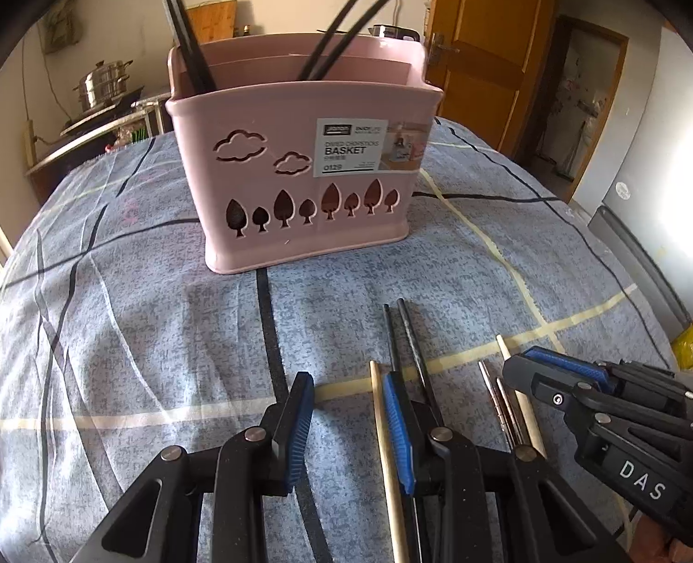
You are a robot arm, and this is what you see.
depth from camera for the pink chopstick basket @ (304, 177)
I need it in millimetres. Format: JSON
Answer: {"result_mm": 147}
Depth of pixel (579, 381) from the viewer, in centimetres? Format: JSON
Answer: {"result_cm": 8.7}
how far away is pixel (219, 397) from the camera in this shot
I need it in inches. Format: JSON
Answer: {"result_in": 4.5}
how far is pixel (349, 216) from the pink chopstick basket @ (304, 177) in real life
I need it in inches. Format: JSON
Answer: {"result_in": 1.7}
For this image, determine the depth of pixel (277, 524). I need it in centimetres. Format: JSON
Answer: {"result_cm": 7.9}
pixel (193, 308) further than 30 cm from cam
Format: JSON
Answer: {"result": false}
